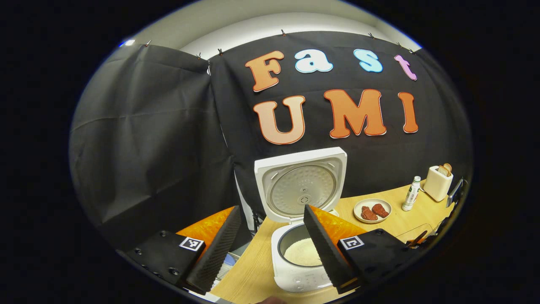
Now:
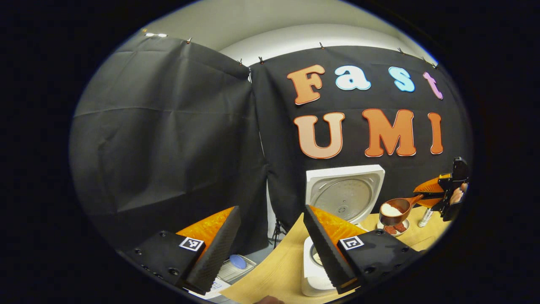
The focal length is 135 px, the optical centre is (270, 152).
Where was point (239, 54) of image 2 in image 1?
[199, 49]
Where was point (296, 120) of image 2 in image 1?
[255, 108]
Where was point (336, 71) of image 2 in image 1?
[296, 56]
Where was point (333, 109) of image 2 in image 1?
[293, 93]
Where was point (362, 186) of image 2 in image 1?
[322, 172]
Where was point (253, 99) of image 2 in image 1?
[211, 92]
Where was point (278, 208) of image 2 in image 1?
[251, 199]
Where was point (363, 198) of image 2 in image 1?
[326, 184]
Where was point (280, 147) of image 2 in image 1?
[242, 137]
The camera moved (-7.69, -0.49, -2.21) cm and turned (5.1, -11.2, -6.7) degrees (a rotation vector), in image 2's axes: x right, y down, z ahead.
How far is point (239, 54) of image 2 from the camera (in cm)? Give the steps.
Match in image 1: (199, 49)
Lens distortion: too large to triangulate
Depth by eye ≈ 105.8 cm
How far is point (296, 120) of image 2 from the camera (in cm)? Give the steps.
Match in image 1: (255, 108)
Lens distortion: too large to triangulate
Depth by eye ≈ 91.6 cm
